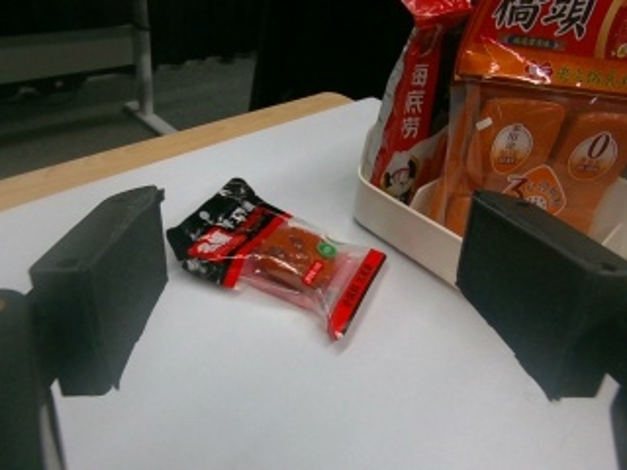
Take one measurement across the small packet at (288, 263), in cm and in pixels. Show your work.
True span ≈ 15.3 cm
Endpoints: (192, 213), (361, 301)
Apparent span = √((361 - 192)² + (301 - 213)²) = 191 px
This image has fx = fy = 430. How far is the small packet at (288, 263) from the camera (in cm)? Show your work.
Depth = focal length × true span / apparent span = 430 × 15.3 / 191 = 34.4 cm
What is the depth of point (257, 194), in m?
0.417
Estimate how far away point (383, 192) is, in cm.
35.5
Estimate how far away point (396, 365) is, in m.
0.285
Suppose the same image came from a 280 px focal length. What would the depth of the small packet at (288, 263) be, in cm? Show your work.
Depth = focal length × true span / apparent span = 280 × 15.3 / 191 = 22.4 cm
